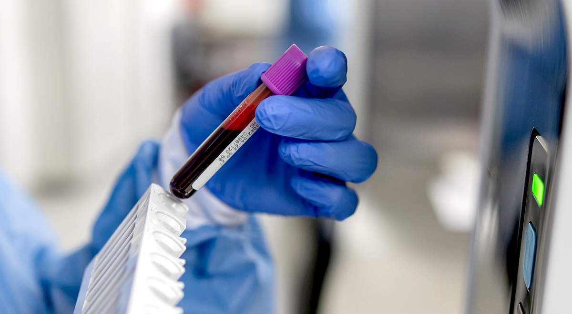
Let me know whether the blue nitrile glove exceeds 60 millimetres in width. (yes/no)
Yes
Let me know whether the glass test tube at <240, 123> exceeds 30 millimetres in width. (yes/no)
No
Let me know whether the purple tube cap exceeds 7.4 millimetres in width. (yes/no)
Yes
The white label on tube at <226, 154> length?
Best guess, 47 millimetres.
